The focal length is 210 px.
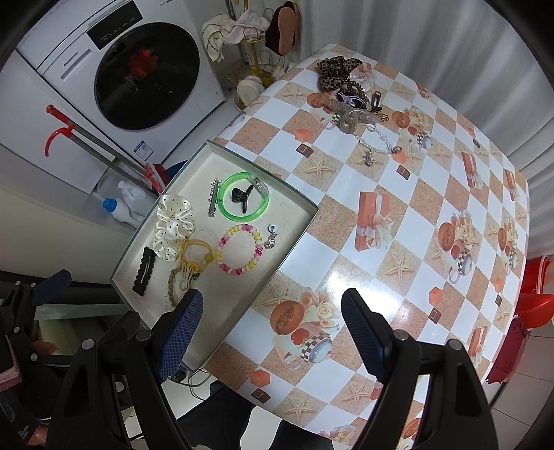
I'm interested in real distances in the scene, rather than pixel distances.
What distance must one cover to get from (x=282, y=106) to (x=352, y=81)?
0.497 feet

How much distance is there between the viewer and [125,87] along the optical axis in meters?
0.510

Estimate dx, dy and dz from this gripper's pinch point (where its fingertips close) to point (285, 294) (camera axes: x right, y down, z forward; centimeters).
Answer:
(1.8, 4.4, 15.9)

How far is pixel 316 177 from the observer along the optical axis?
12.50 inches

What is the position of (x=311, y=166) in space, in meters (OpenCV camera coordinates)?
(0.063, -0.110, 0.322)

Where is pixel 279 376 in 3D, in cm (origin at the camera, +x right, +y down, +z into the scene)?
(1.2, 20.3, 26.2)

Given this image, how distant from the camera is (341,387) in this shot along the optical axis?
247 mm

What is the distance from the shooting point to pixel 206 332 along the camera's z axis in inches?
11.09

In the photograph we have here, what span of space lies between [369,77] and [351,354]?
57.0 centimetres

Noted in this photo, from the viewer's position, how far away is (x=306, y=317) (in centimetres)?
27.7

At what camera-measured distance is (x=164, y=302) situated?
0.965ft

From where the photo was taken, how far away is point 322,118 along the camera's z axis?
340mm

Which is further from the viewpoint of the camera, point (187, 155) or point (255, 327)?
point (187, 155)

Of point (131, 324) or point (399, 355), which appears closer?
point (399, 355)

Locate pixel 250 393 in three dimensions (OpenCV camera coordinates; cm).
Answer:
(-3.1, 23.8, 25.7)

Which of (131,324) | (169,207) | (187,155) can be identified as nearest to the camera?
(131,324)

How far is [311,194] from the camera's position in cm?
31.2

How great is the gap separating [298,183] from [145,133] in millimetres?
849

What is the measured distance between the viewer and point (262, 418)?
2.293 feet

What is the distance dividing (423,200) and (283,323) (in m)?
0.303

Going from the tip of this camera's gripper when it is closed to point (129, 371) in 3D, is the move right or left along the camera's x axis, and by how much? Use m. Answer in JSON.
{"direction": "left", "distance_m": 0.052}

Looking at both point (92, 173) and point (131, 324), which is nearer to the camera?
point (131, 324)

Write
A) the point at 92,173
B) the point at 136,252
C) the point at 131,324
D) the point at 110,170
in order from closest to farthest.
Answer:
1. the point at 131,324
2. the point at 136,252
3. the point at 92,173
4. the point at 110,170

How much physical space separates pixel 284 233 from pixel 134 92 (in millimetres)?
835

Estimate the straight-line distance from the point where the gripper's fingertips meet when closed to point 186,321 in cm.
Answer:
5.7

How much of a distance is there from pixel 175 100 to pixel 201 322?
3.142 feet

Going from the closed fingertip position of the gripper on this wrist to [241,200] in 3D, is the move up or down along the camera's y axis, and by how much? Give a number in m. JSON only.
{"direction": "up", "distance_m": 0.089}
